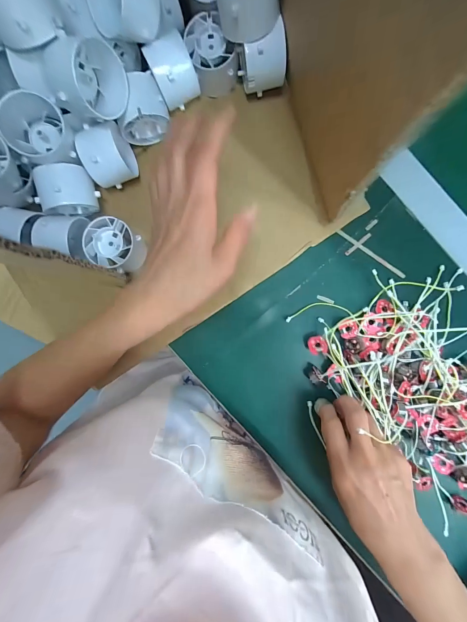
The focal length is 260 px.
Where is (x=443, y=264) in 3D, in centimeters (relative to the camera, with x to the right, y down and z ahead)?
(22.5, -4.9, 28.4)

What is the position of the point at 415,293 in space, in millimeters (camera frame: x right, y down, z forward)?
(191, -19, 278)

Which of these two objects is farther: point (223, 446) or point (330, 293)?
point (330, 293)

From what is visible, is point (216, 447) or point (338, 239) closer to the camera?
point (216, 447)

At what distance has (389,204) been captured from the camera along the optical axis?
0.282m

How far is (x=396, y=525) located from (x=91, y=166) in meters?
0.404

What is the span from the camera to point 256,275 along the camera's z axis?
0.945ft

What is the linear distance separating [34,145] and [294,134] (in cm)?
24.6

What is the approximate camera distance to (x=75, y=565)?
10.4 centimetres

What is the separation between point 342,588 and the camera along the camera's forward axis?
0.177 m

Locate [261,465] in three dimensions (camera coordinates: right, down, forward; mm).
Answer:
(24, 131, 225)

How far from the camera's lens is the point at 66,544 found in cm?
10.9

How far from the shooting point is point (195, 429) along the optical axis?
0.197 meters

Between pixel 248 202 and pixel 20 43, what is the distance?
20.2 centimetres

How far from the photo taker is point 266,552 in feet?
0.486

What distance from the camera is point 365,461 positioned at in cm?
22.8

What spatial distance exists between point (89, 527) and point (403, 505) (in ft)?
0.792

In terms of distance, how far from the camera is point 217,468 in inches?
7.35

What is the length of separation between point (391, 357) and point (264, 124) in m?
0.271

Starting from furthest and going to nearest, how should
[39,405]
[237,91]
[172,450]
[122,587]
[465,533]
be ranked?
[465,533]
[237,91]
[39,405]
[172,450]
[122,587]

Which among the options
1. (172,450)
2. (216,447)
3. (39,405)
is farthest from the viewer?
(39,405)

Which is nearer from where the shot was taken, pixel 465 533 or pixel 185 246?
pixel 185 246

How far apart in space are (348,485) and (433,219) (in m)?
0.288
